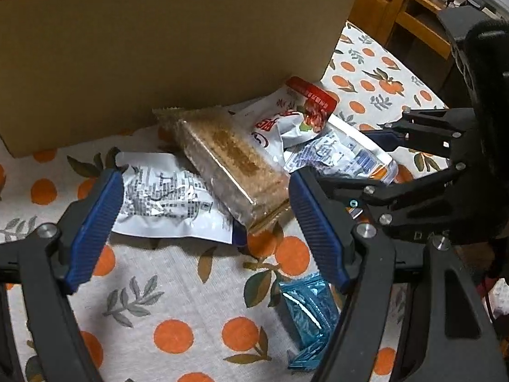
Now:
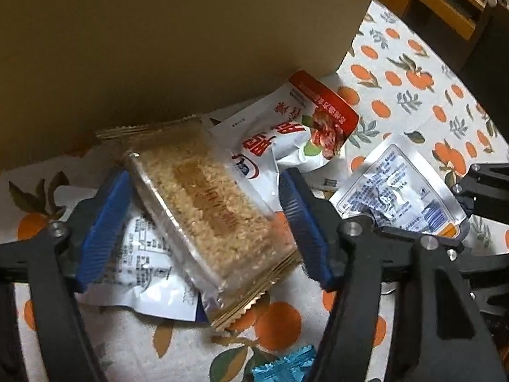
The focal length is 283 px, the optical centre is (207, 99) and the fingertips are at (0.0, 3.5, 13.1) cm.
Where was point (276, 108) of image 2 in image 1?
[277, 103]
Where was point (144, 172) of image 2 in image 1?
[193, 132]
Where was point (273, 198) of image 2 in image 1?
[281, 159]
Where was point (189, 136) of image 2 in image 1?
[218, 116]
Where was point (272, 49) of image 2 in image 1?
[274, 58]
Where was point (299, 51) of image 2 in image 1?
[291, 61]
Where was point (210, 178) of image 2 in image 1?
[235, 142]
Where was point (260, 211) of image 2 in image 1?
[272, 167]
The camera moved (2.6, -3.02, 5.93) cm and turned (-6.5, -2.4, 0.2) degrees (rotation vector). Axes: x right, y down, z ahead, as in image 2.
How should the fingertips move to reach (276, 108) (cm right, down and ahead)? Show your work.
Same point in image 1: (277, 103)
Lens distortion: small
Without the rotation = (277, 103) rotated by (6.5, 2.4, -0.2) degrees = (290, 70)
Shift in y = 70 - 108 = -38 px
Pixels from centre = 70 - 99 = -29 px
Depth = (focal length × move down - pixels from centre × move ahead) / shift = (283 × (-3.02) - (-29) × 5.93) / (-38) = (-854.66 - (-171.97)) / (-38) = -682.69 / (-38) = 18.0 cm
Right of the camera = (x - centre x) × depth / focal length = (276 - 207) × 18.0 / 283 = 4.4 cm
Down from the camera = (y - centre y) × depth / focal length = (108 - 99) × 18.0 / 283 = 0.6 cm
From the fingertips = (right, down, depth) - fingertips = (4.4, 0.6, 18.0) - (0.0, 3.5, 13.1) = (4.4, -2.9, 4.9) cm
Between the fingers? no
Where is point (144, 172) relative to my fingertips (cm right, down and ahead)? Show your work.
Same point in image 1: (193, 132)
Lens distortion: small
Without the rotation = (193, 132) rotated by (6.5, 2.4, -0.2) degrees = (205, 100)
Shift in y = 100 - 172 = -72 px
Pixels from centre = 100 - 99 = 1 px
Depth = (focal length × move down - pixels from centre × move ahead) / shift = (283 × (-3.02) - 1 × 5.93) / (-72) = (-854.66 - 5.93) / (-72) = -860.59 / (-72) = 12.0 cm
Right of the camera ≈ -2.8 cm
Down from the camera ≈ 3.3 cm
From the fingertips = (right, down, depth) - fingertips = (-2.8, 3.3, 12.0) - (0.0, 3.5, 13.1) = (-2.8, -0.2, -1.1) cm
Between the fingers? maybe
